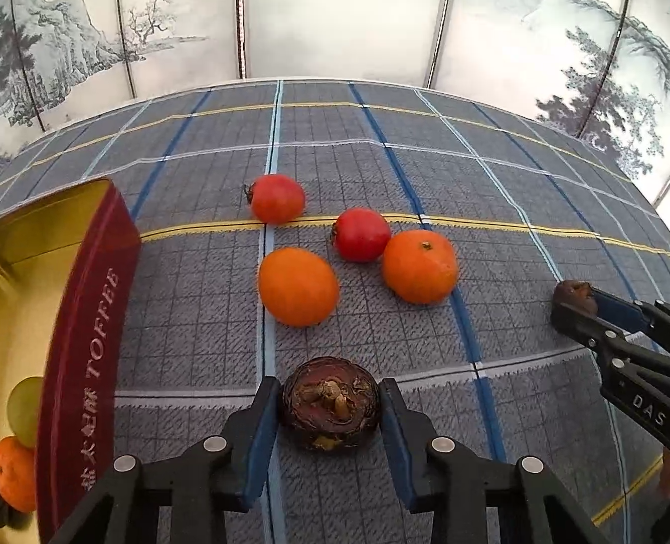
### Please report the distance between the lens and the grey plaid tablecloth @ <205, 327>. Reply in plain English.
The range from the camera to the grey plaid tablecloth @ <205, 327> is 14.3 cm.

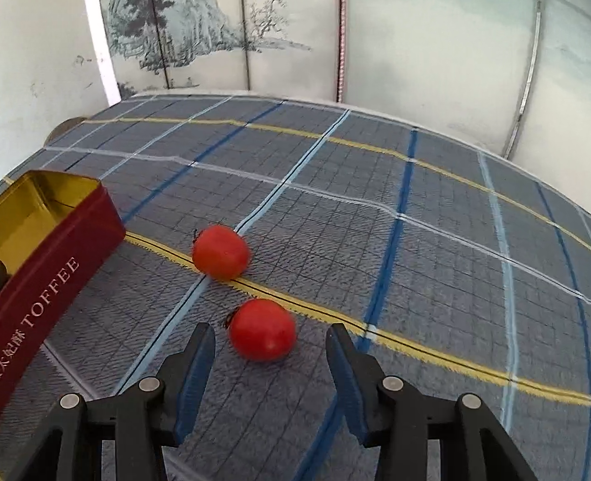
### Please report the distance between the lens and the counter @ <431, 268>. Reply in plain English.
The range from the camera to the counter @ <431, 268> is 18.2 cm.

